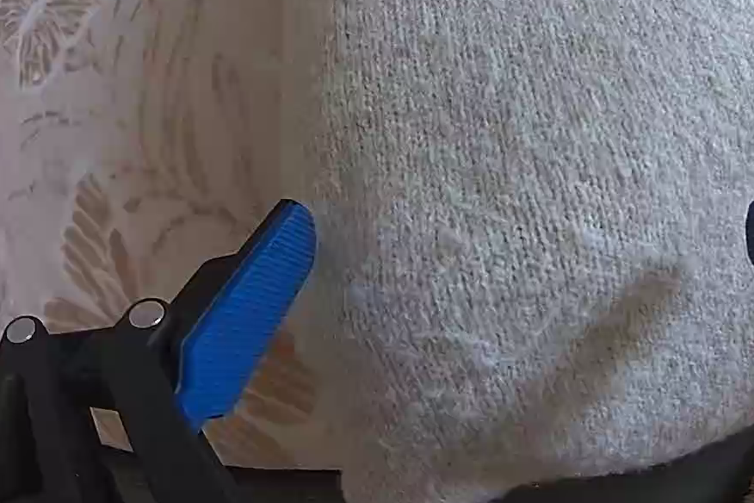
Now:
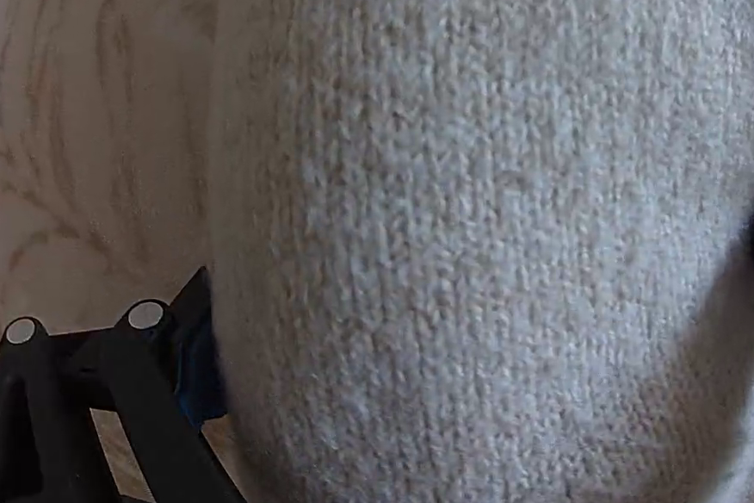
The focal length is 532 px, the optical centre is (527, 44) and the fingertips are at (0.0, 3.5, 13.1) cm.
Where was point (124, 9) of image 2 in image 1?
[230, 59]
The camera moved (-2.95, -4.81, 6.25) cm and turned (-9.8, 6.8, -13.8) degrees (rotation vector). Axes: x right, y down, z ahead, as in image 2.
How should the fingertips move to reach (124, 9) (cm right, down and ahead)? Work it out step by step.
Match in image 1: (230, 59)
Lens distortion: large, but it has little effect on this depth
Without the rotation = (230, 59) rotated by (9.8, -6.8, 13.8) degrees = (150, -122)
Parallax in y = -122 - 9 = -131 px
Pixels from centre = -122 - 44 = -166 px
Depth = (focal length × move down - pixels from centre × move ahead) / parallax = (532 × (-4.81) - (-166) × 6.25) / (-131) = (-2558.92 - (-1037.5)) / (-131) = -1521.42 / (-131) = 11.6 cm
Right of the camera ≈ -11.2 cm
Down from the camera ≈ -1.0 cm
From the fingertips = (right, down, depth) - fingertips = (-11.2, -1.0, 11.6) - (0.0, 3.5, 13.1) = (-11.2, -4.5, -1.5) cm
Would closing now pinch that exact spot? no
